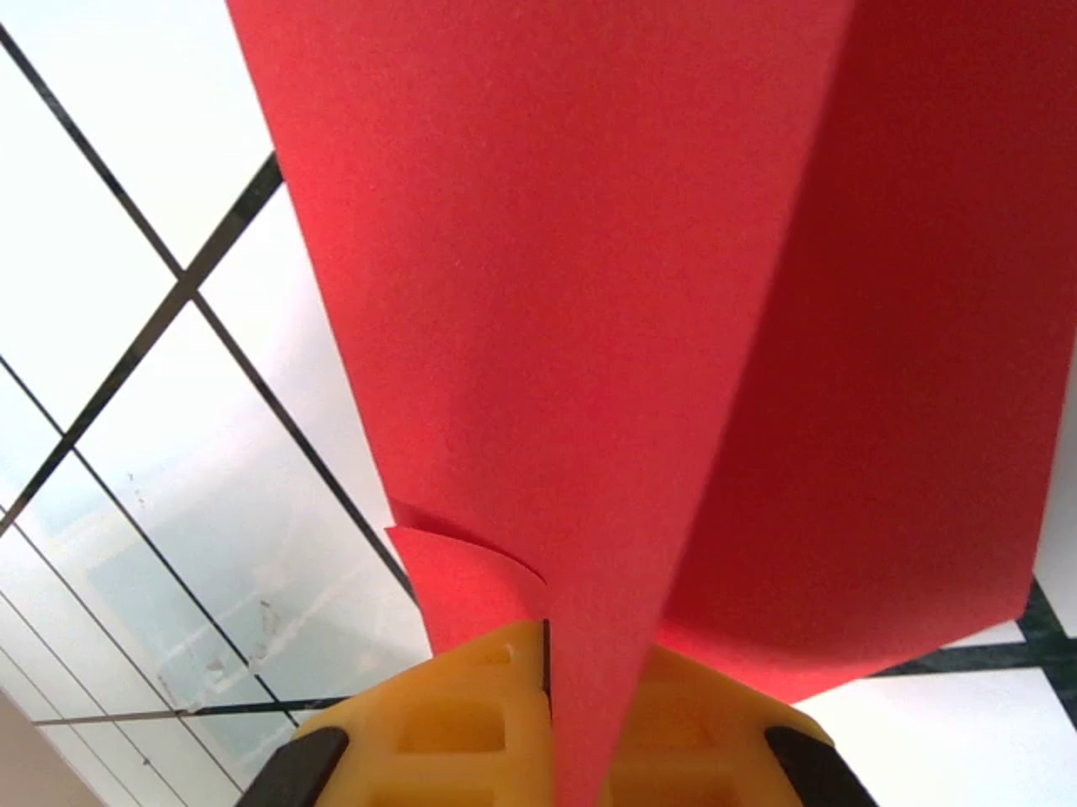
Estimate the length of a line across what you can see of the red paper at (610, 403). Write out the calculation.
True size ≈ 9.3 cm
Endpoints: (359, 403), (1059, 403)
Apparent size = 1059 - 359 = 700 px
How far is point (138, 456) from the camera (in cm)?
16.8
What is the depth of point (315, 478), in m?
0.132
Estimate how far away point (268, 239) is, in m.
0.105
